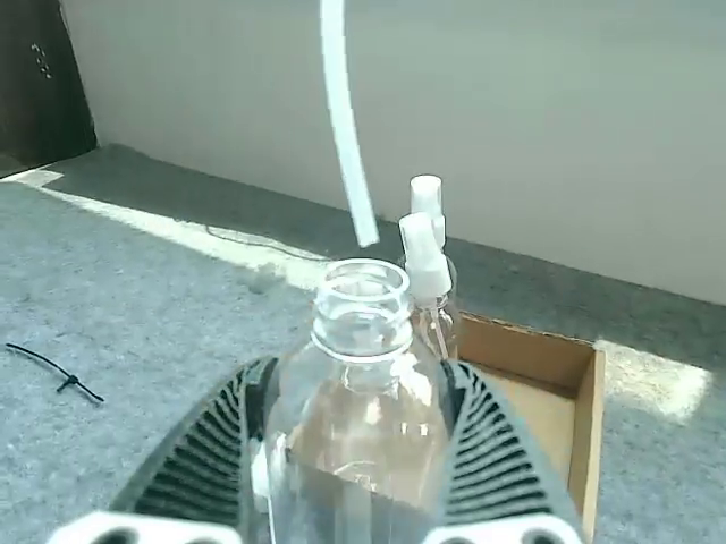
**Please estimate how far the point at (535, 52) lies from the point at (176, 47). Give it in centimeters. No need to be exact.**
~40 cm

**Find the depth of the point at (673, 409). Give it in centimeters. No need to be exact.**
~34 cm

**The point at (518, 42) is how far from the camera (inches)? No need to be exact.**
~17 in

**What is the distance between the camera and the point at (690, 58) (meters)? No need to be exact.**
~0.37 m

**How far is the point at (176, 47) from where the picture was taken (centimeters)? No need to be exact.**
~59 cm

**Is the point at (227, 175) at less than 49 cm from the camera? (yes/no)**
no

